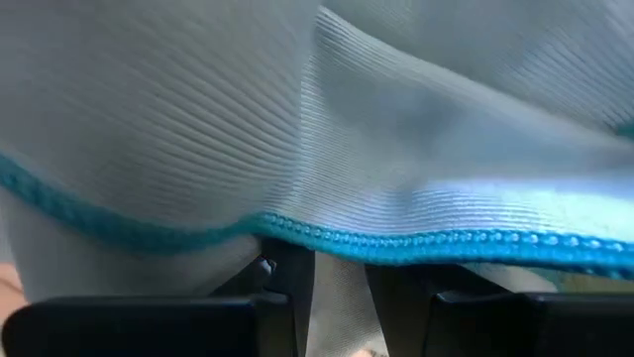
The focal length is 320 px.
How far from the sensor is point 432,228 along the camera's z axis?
77 mm

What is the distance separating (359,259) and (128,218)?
5.8cm

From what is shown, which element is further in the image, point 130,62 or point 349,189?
point 349,189

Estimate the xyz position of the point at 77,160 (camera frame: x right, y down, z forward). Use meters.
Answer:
(-0.053, -0.004, 0.071)

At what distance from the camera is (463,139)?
0.091 m

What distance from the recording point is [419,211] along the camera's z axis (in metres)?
0.082

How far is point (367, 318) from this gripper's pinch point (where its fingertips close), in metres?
0.034

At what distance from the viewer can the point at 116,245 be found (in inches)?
3.18

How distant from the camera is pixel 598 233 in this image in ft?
0.230

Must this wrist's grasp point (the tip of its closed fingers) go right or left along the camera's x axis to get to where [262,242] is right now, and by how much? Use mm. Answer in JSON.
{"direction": "left", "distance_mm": 26}

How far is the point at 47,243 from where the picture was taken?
79mm

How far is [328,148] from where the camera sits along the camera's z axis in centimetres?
9.1

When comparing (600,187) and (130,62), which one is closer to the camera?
(130,62)

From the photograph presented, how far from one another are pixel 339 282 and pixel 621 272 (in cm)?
7.3

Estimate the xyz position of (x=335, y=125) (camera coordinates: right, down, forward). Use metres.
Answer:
(0.006, -0.015, 0.091)

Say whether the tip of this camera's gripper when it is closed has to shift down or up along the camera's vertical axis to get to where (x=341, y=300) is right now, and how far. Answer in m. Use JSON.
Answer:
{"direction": "down", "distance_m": 0.025}

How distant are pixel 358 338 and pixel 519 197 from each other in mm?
76

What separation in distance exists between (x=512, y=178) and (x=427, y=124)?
0.092ft

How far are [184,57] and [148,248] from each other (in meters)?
0.049

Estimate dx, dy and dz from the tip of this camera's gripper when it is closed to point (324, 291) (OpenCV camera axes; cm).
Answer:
(-0.7, 2.1, 0.3)

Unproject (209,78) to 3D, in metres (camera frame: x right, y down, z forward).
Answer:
(-0.022, -0.021, 0.068)

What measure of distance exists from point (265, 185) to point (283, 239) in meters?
0.015

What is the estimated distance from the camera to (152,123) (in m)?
0.069

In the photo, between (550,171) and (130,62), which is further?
(550,171)

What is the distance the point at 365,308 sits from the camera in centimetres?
11.5
